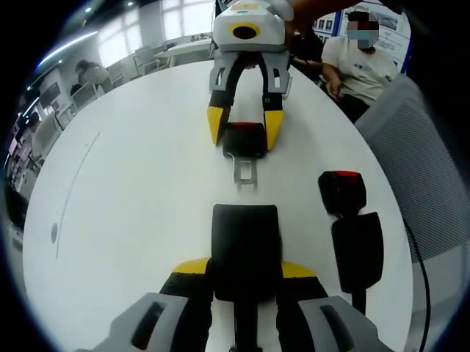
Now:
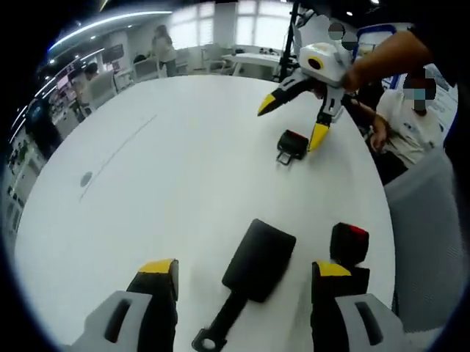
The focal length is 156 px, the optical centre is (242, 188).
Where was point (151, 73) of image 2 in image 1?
[90, 98]
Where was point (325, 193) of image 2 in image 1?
[296, 147]
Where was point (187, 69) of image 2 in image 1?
[124, 80]
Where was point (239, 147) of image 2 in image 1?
[188, 131]
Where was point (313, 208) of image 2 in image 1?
[289, 167]
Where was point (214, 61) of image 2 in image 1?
[148, 63]
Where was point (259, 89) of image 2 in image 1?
[196, 71]
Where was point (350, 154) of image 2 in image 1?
[309, 103]
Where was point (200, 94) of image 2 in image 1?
[137, 97]
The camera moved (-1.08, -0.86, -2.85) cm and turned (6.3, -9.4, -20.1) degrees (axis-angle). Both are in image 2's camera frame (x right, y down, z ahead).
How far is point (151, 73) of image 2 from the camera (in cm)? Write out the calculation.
Same point in image 1: (90, 98)
Lens distortion: too large to triangulate
Estimated depth: about 192.9 cm
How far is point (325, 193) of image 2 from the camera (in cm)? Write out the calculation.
Same point in image 1: (296, 147)
Lens distortion: too large to triangulate
Estimated depth: about 21.7 cm
